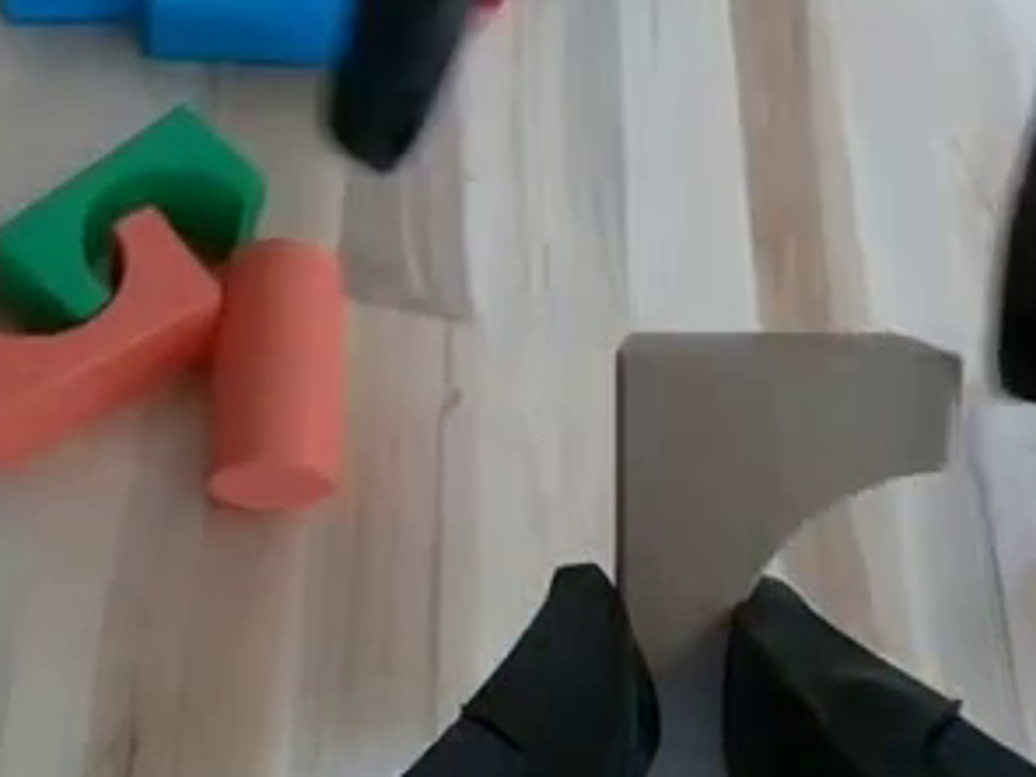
Q1. If someone blew on the red cylinder at x=281, y=372 from the side facing the middle of the photo, which way would it drift in the image, left or right?
A1. left

Q2. If someone pokes the left side of the red cylinder at x=281, y=372 from the camera's perspective, does it slide closer or farther with respect to the red arch at x=61, y=351?
A2. farther

Q3. With pixel x growing to the right, is the x of the red arch at x=61, y=351 minus the x of the tan block at x=778, y=439 positive or negative?
A3. negative

Q4. If the green arch at x=131, y=204 tows the tan block at x=778, y=439 behind it, which way is the pair heading in the image, left or right?
A4. left

Q5. In a depth map coloured red for near and blue for far, would the tan block at x=778, y=439 be redder than the green arch at x=131, y=204?
A5. yes

